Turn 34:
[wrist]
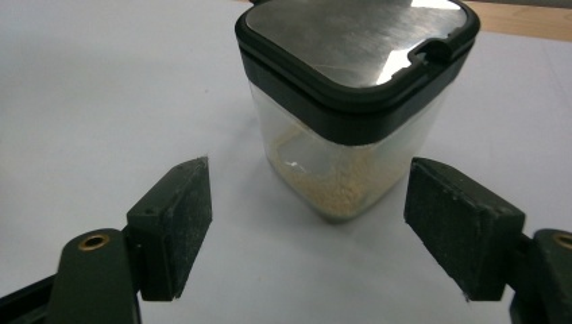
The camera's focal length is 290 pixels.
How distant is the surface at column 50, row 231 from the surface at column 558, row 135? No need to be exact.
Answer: approx. 30 centimetres
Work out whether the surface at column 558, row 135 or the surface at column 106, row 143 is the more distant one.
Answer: the surface at column 106, row 143
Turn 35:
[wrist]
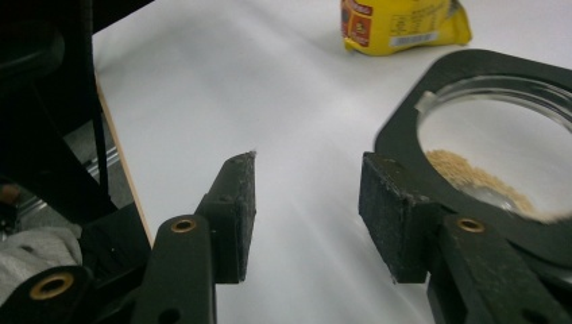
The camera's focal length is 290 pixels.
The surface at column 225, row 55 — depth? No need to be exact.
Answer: approx. 29 centimetres
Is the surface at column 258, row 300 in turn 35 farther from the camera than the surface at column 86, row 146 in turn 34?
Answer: no
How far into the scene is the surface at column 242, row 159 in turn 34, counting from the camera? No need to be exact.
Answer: approx. 18 centimetres
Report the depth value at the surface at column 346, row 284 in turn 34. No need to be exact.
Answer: approx. 14 centimetres
